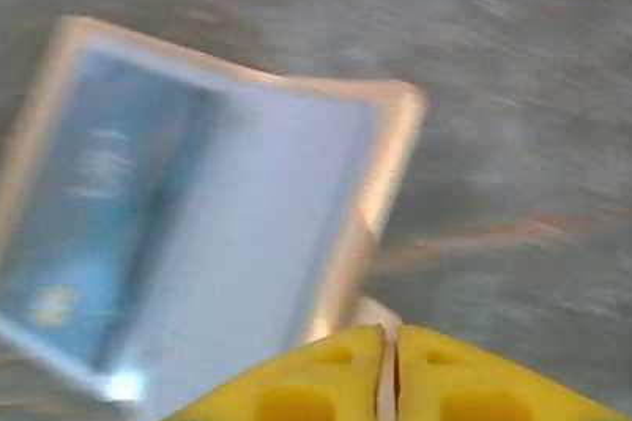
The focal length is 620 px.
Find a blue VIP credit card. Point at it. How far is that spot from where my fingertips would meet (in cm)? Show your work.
Where the fingertips would meet: at (398, 359), depth ≈ 9.3 cm
Blue VIP credit card: at (131, 133), depth ≈ 18.7 cm
Ahead = object depth − fingertip depth = 18.7 − 9.3 = 9.4 cm
Right of the fingertips ≈ -8.1 cm
Down from the fingertips ≈ -3.3 cm
Straight-line distance = √(ahead² + right² + down²) = √(9.4² + (-8.1)² + (-3.3)²) = 12.8 cm
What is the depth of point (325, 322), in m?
0.150
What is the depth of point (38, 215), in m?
0.196
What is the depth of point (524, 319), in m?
0.146
